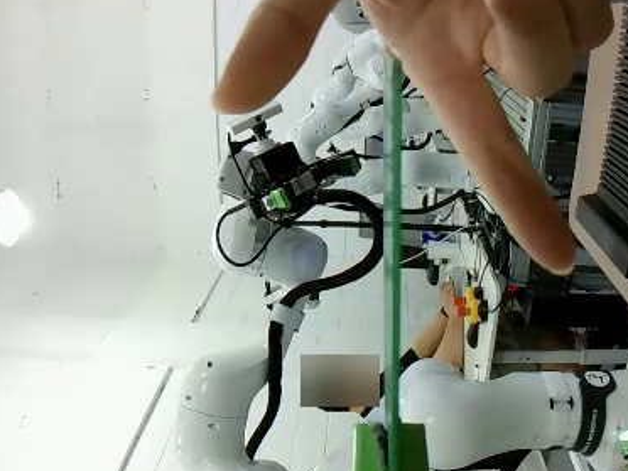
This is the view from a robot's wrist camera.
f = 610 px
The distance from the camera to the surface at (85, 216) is 494.4 cm.
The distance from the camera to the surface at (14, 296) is 440.2 cm.
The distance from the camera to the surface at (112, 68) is 449.6 cm.
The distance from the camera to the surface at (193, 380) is 89.0 cm.
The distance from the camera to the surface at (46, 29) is 438.2 cm.
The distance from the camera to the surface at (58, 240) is 502.8 cm.
